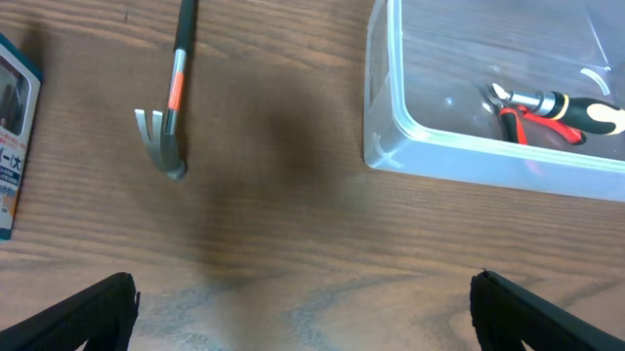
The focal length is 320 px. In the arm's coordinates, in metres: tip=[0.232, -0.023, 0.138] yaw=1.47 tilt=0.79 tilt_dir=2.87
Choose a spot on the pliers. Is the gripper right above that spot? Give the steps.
Pliers: pixel (511, 113)
Spot straight below the gripper: (276, 282)
Gap right in the picture: about 0.209 m
Gap up in the picture: about 0.153 m
Picture right, in the arm's axes = (cos(yaw), sin(yaw)) = (cos(1.47), sin(1.47)) = (0.101, 0.995)
Picture up, in the arm's axes = (-sin(yaw), cos(yaw)) = (-0.995, 0.101)
Move = gap right * picture right + gap up * picture up = 0.209 * (0.101, 0.995) + 0.153 * (-0.995, 0.101) = (-0.131, 0.223) m
Target = tip + move = (0.232, -0.023) + (-0.131, 0.223) = (0.101, 0.200) m
Distance to move = sqrt((-0.131)^2 + 0.223^2) = 0.259 m
Lined up (within 0.02 m)? 0.259 >= 0.02, so no
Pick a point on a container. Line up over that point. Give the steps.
Container: pixel (450, 47)
Spot straight below the gripper: (276, 282)
Gap right in the picture: about 0.171 m
Gap up in the picture: about 0.238 m
Picture right, in the arm's axes = (cos(yaw), sin(yaw)) = (cos(1.47), sin(1.47)) = (0.101, 0.995)
Picture up, in the arm's axes = (-sin(yaw), cos(yaw)) = (-0.995, 0.101)
Move = gap right * picture right + gap up * picture up = 0.171 * (0.101, 0.995) + 0.238 * (-0.995, 0.101) = (-0.220, 0.194) m
Target = tip + move = (0.232, -0.023) + (-0.220, 0.194) = (0.012, 0.171) m
Distance to move = sqrt((-0.220)^2 + 0.194^2) = 0.293 m
Lined up before the move (within 0.02 m)? 0.293 >= 0.02, so no
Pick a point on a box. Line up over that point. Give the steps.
Box: pixel (20, 76)
Spot straight below the gripper: (276, 282)
Gap right in the picture: about -0.194 m
Gap up in the picture: about 0.140 m
Picture right, in the arm's axes = (cos(yaw), sin(yaw)) = (cos(1.47), sin(1.47)) = (0.101, 0.995)
Picture up, in the arm's axes = (-sin(yaw), cos(yaw)) = (-0.995, 0.101)
Move = gap right * picture right + gap up * picture up = -0.194 * (0.101, 0.995) + 0.140 * (-0.995, 0.101) = (-0.159, -0.179) m
Target = tip + move = (0.232, -0.023) + (-0.159, -0.179) = (0.073, -0.202) m
Distance to move = sqrt((-0.159)^2 + (-0.179)^2) = 0.239 m
Lined up before the move (within 0.02 m)? 0.239 >= 0.02, so no
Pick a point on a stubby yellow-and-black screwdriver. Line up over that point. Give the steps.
Stubby yellow-and-black screwdriver: pixel (593, 116)
Spot straight below the gripper: (276, 282)
Gap right in the picture: about 0.279 m
Gap up in the picture: about 0.148 m
Picture right, in the arm's axes = (cos(yaw), sin(yaw)) = (cos(1.47), sin(1.47)) = (0.101, 0.995)
Picture up, in the arm's axes = (-sin(yaw), cos(yaw)) = (-0.995, 0.101)
Move = gap right * picture right + gap up * picture up = 0.279 * (0.101, 0.995) + 0.148 * (-0.995, 0.101) = (-0.119, 0.293) m
Target = tip + move = (0.232, -0.023) + (-0.119, 0.293) = (0.113, 0.270) m
Distance to move = sqrt((-0.119)^2 + 0.293^2) = 0.316 m
Lined up before the move (within 0.02 m)? 0.316 >= 0.02, so no
